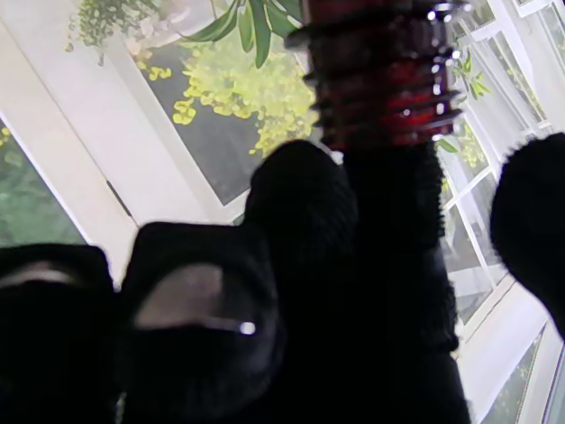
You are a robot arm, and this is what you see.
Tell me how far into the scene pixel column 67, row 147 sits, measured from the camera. approx. 426 mm
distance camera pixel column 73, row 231 approx. 424 mm
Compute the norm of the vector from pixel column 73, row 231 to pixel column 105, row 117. approx. 109 mm
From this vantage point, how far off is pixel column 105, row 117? approx. 448 mm
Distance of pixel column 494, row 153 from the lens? approx. 837 mm
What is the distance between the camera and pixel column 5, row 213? approx. 391 mm
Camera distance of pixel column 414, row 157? approx. 87 mm
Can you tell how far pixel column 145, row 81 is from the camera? approx. 474 mm
